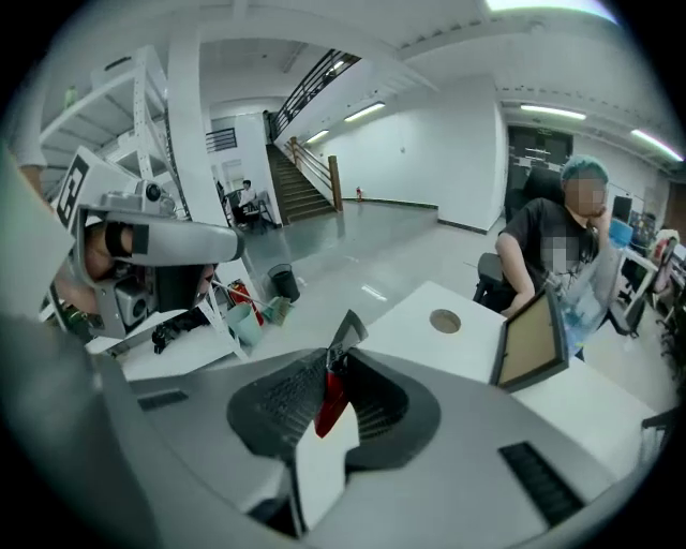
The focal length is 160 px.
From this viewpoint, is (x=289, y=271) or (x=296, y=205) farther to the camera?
(x=296, y=205)

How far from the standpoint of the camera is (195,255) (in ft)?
0.291

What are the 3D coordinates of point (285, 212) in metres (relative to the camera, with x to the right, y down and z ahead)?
(-1.177, -1.229, 3.227)

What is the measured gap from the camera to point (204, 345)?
3.095ft

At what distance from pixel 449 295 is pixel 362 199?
4.921 meters

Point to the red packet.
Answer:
(330, 395)

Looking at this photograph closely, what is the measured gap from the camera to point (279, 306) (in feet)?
4.715

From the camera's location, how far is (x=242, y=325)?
1.038m

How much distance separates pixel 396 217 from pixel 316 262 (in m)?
1.843

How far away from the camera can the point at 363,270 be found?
6.339 feet

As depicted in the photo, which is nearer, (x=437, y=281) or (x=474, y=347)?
(x=474, y=347)

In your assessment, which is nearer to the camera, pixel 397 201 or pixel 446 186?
pixel 446 186

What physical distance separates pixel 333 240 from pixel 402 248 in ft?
3.416

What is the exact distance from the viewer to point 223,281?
116.2cm

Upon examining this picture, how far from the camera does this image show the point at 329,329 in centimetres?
125.3

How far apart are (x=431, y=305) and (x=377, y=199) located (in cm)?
454.5

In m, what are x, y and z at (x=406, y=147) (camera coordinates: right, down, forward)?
(1.450, -2.729, 2.926)

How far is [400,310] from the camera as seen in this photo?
0.987 ft
